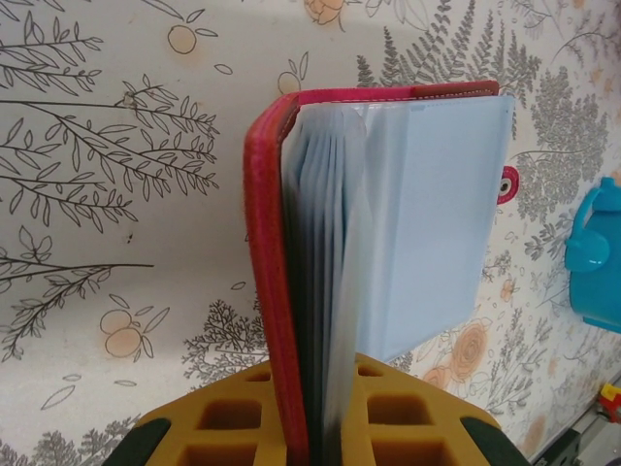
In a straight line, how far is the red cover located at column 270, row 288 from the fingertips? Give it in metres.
Something like 0.051 m.

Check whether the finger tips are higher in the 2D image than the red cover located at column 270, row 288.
No.

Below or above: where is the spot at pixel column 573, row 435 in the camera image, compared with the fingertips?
The spot at pixel column 573, row 435 appears below the fingertips in the camera image.

